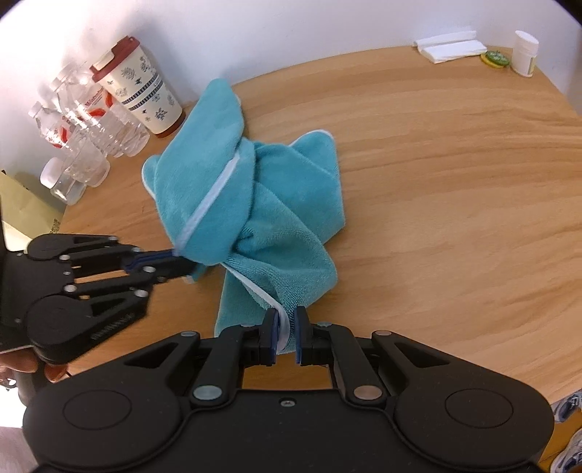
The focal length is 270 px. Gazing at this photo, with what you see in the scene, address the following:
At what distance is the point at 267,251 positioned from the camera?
0.666ft

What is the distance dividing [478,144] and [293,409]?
292 mm

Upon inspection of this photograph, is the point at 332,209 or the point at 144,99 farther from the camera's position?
the point at 144,99

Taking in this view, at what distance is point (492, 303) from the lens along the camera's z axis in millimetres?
164

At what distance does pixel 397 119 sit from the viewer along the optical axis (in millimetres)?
254

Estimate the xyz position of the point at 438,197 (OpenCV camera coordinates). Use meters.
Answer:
(0.137, -0.048, 0.210)

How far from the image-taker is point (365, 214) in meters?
0.229

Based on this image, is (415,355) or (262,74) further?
(262,74)

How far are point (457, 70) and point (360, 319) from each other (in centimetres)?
35.6

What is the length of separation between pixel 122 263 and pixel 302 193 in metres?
0.175

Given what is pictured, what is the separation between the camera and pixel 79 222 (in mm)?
432

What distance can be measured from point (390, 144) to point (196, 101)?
0.353 meters

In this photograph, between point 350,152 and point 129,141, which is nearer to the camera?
point 350,152

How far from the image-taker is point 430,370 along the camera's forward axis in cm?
6.1

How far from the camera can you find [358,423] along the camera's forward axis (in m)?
0.046

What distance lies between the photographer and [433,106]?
9.60 inches

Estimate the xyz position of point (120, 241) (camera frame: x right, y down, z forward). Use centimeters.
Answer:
(-24.3, -1.5, 34.6)

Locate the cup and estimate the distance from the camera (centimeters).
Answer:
[140, 87], 29.9 centimeters
